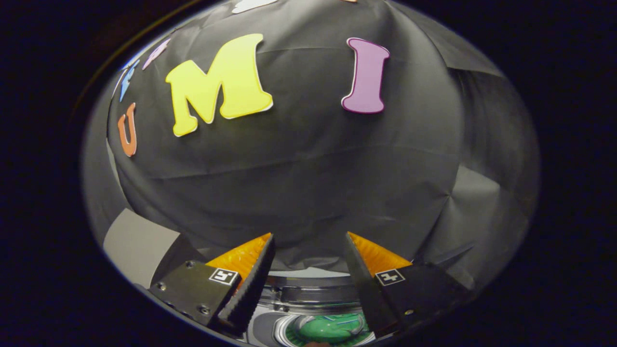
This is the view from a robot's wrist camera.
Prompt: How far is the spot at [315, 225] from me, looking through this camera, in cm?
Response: I'd estimate 56 cm.

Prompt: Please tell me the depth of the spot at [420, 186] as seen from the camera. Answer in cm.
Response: Somewhere near 43 cm.

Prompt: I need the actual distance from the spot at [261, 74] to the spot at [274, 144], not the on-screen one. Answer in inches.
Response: Somewhere around 9 in.

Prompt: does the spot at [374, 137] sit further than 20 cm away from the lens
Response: Yes.

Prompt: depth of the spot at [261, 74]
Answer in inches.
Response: The camera is 11 in from the spot at [261, 74].

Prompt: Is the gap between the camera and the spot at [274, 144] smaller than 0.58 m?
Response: Yes.

